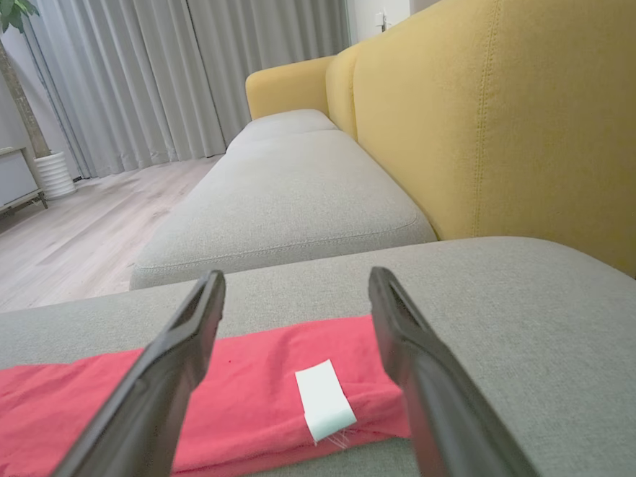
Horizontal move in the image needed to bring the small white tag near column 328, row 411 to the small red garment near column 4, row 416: left.
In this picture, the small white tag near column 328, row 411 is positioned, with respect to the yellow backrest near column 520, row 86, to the left.
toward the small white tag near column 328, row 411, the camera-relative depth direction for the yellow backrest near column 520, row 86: closer
